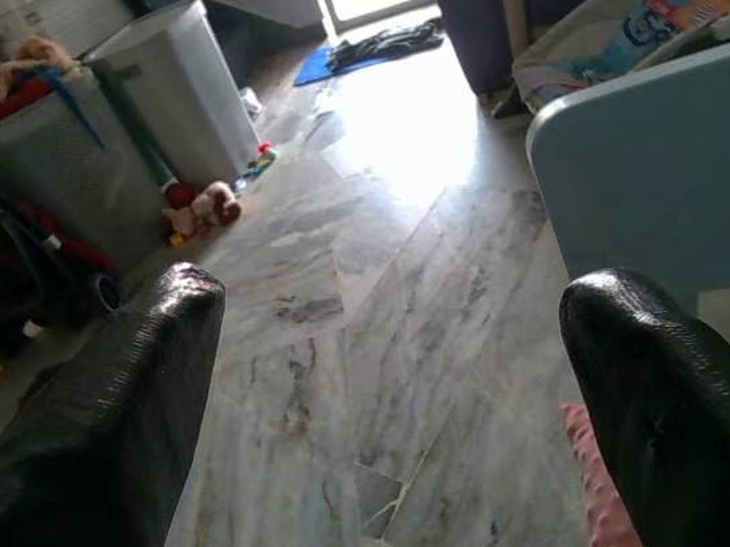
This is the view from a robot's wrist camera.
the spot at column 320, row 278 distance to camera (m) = 1.434
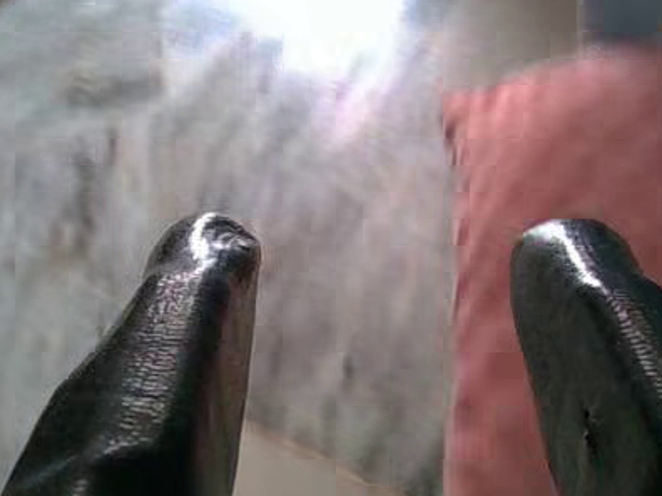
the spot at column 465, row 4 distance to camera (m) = 1.055
